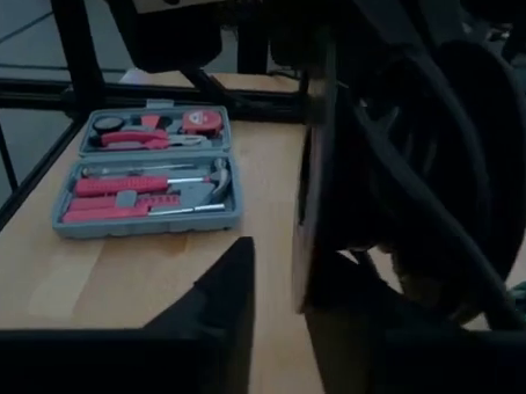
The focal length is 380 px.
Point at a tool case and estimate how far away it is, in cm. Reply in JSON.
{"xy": [96, 212], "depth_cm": 40.3}
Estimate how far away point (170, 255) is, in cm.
38.7
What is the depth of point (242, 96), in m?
0.63
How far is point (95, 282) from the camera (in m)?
0.36
